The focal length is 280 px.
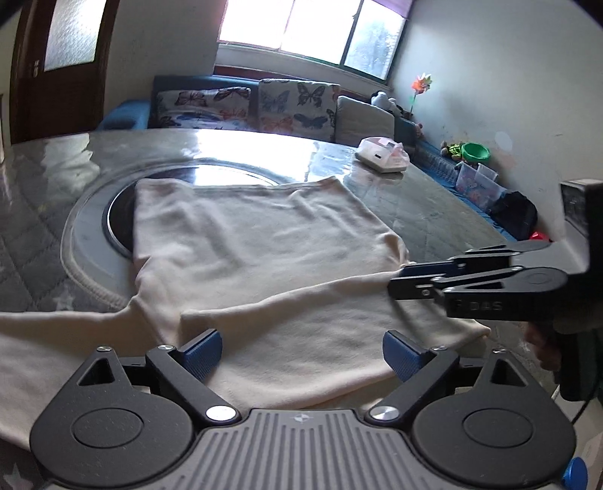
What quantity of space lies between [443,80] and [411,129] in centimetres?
70.3

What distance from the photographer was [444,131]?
7.368 feet

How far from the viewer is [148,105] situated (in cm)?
126.4

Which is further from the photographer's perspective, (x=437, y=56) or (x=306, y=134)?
(x=437, y=56)

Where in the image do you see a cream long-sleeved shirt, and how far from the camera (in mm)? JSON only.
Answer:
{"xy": [263, 241], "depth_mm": 269}

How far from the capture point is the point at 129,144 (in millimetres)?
396

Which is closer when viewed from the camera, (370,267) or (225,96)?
(370,267)

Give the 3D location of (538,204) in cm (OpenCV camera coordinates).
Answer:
(179.5, -46.3, 153.9)

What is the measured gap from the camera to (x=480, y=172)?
1.785 meters

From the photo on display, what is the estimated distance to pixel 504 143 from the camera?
5.634ft

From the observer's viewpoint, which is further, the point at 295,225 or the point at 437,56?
the point at 437,56

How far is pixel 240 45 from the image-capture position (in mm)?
1924

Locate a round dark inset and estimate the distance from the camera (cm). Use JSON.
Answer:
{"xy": [123, 221], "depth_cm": 24.5}

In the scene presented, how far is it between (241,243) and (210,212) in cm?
6.0

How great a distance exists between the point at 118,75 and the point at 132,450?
84.29 inches

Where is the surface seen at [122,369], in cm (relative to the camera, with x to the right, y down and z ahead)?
(-5.9, 3.4, 7.3)

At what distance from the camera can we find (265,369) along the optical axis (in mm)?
157

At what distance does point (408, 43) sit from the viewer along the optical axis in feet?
7.647

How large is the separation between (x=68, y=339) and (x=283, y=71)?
9.241ft
